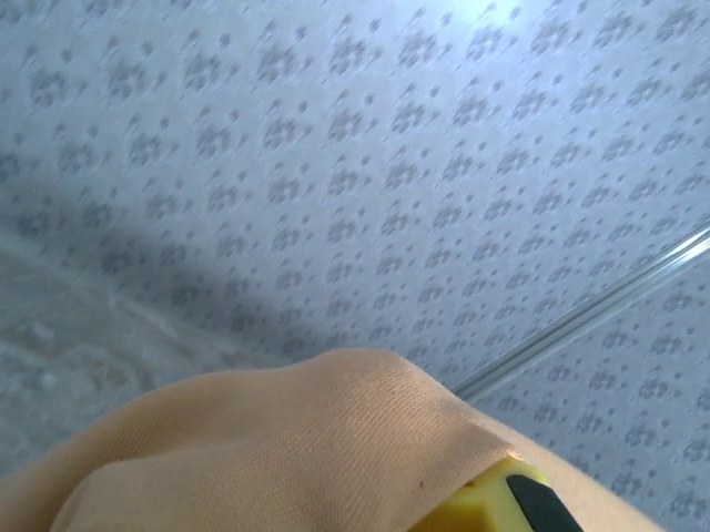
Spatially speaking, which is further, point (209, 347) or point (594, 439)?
point (594, 439)

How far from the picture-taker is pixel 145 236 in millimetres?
636

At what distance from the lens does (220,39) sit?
48.8 centimetres

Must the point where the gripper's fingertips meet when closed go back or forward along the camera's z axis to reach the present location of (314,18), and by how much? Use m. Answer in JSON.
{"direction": "forward", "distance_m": 0.397}

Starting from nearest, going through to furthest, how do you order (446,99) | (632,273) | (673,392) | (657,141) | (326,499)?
(326,499) → (446,99) → (657,141) → (673,392) → (632,273)

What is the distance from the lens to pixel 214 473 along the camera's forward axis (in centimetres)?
6.4

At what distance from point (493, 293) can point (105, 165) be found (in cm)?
67.6

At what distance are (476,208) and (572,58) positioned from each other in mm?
245

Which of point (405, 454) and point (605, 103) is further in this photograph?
point (605, 103)

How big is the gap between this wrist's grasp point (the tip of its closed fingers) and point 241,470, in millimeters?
35

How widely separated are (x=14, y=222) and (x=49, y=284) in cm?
9.6

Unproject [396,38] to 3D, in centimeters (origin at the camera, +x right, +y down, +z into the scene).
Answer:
(4.3, -27.4, 51.8)

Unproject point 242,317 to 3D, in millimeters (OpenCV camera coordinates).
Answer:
(-210, 91, 775)

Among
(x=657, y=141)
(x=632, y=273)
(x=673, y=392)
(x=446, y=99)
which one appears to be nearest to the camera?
(x=446, y=99)

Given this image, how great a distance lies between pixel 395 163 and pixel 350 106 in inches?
4.24

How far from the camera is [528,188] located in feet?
2.275

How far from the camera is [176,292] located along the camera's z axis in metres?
0.713

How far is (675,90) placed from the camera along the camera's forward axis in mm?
622

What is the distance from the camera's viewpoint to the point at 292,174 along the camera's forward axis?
612 mm

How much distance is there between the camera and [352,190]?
64.4cm

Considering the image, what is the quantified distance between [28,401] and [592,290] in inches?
37.19

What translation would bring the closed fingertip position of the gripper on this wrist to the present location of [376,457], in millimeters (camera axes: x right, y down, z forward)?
(1, -5, -25)

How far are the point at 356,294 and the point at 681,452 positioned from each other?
0.594m

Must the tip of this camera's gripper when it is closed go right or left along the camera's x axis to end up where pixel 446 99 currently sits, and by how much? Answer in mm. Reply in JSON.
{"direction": "right", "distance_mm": 113}

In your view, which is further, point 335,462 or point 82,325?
point 82,325

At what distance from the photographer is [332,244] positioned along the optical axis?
702mm

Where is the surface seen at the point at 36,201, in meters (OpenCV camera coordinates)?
(-0.432, -0.087, 0.573)
